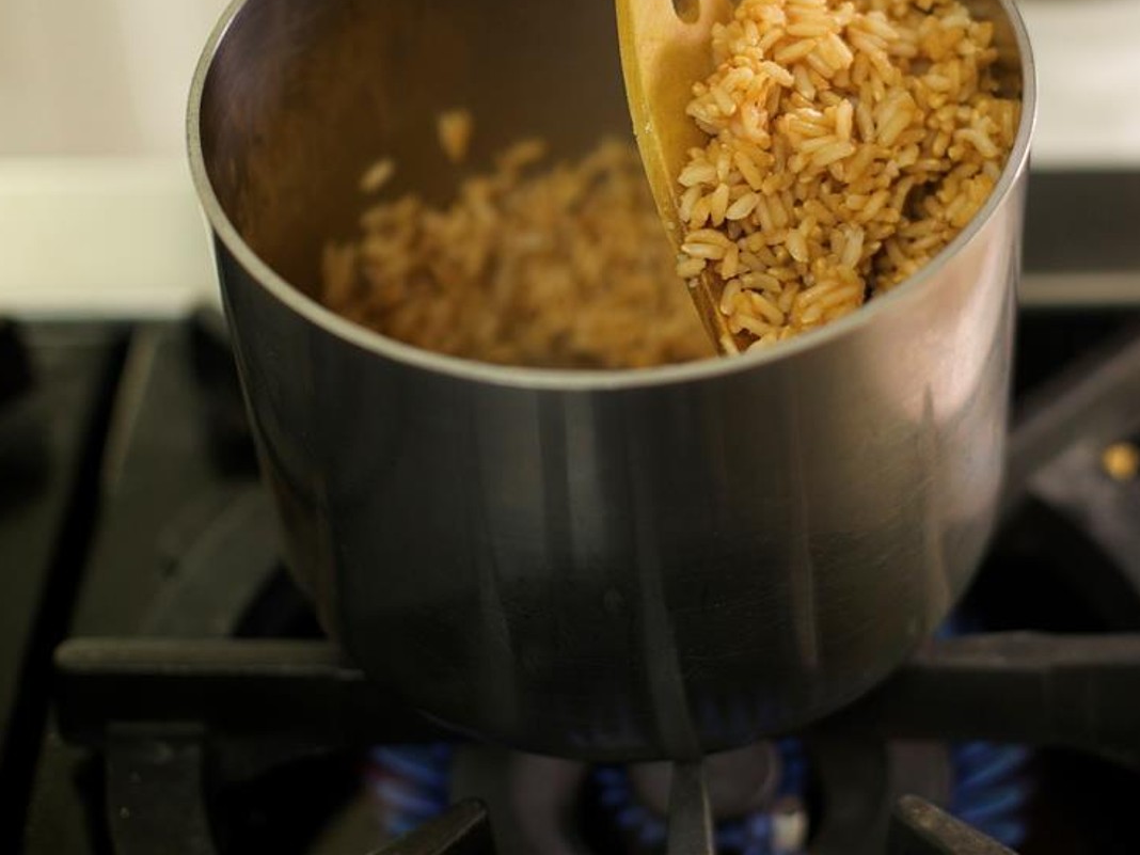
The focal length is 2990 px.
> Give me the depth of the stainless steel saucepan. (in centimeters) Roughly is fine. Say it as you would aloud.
sixty-one centimetres
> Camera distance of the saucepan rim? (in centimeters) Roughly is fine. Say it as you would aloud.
sixty centimetres
